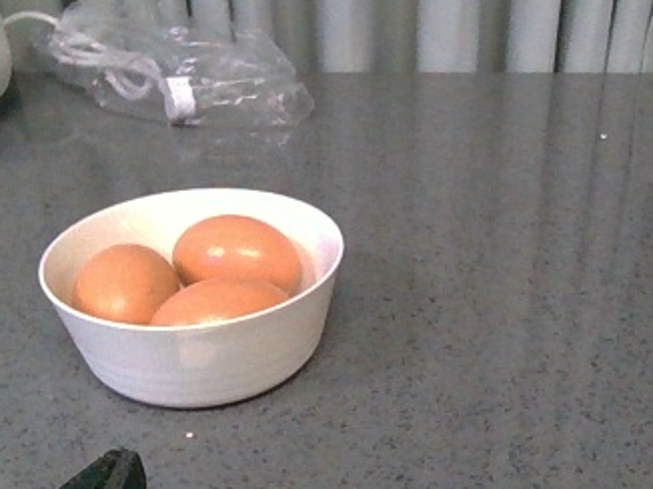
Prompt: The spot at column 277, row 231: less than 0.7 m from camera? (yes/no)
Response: Yes.

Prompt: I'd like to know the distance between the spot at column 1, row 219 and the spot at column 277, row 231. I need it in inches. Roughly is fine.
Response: About 8 in.

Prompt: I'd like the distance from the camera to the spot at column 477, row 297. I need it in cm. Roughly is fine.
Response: About 38 cm.

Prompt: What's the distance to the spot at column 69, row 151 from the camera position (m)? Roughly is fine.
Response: About 0.58 m.

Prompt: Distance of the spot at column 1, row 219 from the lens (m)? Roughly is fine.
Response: About 0.48 m.

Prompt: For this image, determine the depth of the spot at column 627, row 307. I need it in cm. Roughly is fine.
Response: About 37 cm.

